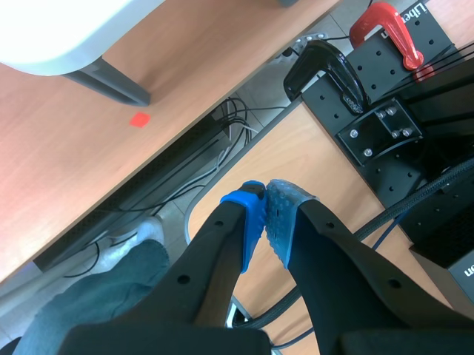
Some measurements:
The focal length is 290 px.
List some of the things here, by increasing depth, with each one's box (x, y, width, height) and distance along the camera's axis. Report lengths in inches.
1. red clamp: [350, 2, 74, 68]; 13.9 in
2. red square sticker: [130, 112, 20, 16]; 15.9 in

